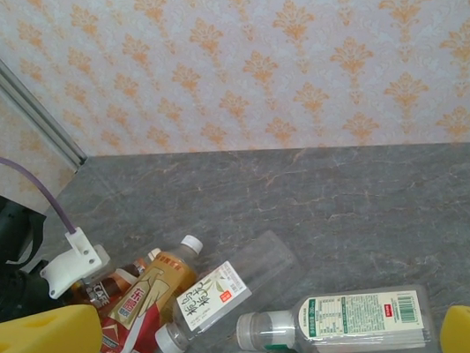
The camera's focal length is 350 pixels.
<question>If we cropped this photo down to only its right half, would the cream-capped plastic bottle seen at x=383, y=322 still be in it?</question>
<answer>Yes</answer>
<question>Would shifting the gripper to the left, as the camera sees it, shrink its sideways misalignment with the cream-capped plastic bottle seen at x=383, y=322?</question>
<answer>No</answer>
